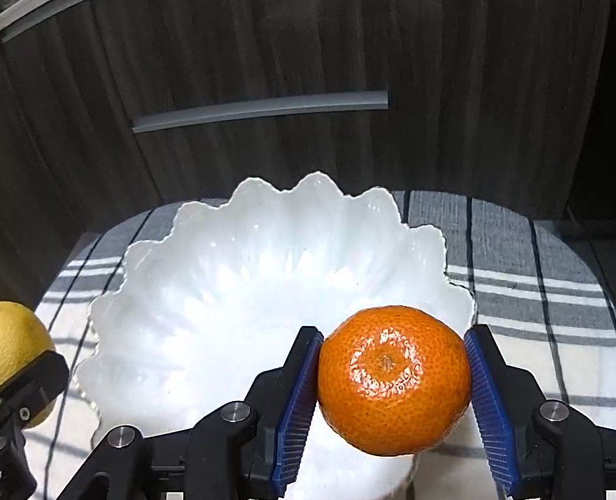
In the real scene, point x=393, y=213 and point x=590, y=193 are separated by fifty-nine centimetres, point to point.
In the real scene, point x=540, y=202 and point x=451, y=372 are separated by ninety centimetres, point to point.
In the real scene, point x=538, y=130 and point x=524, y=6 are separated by twenty-seven centimetres, point to point.
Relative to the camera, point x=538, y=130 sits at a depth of sixty-nine centimetres.
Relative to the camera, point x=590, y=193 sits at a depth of sixty-three centimetres.
